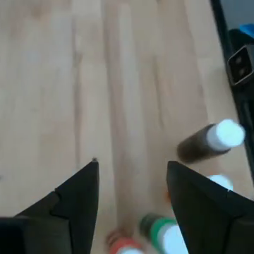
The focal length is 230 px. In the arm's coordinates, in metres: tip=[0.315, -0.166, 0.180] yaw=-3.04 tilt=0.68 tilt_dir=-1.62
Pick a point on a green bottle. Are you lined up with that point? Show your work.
Green bottle: at (161, 229)
Where the gripper would land if lowered straight down: (102, 191)
Gap right in the picture ≈ 0.046 m
Gap up in the picture ≈ -0.037 m
Picture right, in the arm's axes = (cos(yaw), sin(yaw)) = (cos(-3.04), sin(-3.04)) = (-0.995, -0.101)
Picture up, in the arm's axes = (-sin(yaw), cos(yaw)) = (0.101, -0.995)
Move = gap right × picture right + gap up × picture up = 0.046 × (-0.995, -0.101) + (-0.037) × (0.101, -0.995) = (-0.050, 0.032) m
Target = tip + move = (0.315, -0.166) + (-0.050, 0.032) = (0.265, -0.134) m
Length of the move = √((-0.050)² + 0.032²) = 0.059 m
Lined up (within 0.02 m)? 0.059 ≥ 0.02, so no
